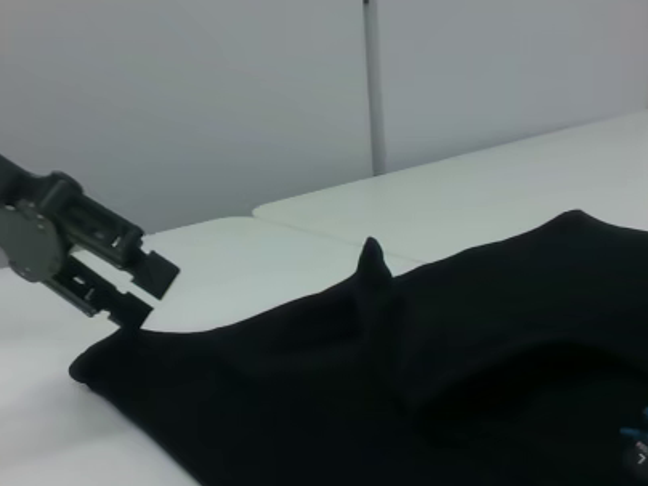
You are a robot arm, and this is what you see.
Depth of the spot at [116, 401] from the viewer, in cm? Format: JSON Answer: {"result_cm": 48.7}
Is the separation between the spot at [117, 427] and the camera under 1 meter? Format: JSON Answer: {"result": true}
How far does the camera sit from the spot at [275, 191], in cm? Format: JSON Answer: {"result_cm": 95.9}
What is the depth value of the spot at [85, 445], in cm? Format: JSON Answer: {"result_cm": 45.0}
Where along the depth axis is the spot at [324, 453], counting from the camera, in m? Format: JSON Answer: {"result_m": 0.426}
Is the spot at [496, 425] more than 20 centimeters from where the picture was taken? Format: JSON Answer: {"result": true}
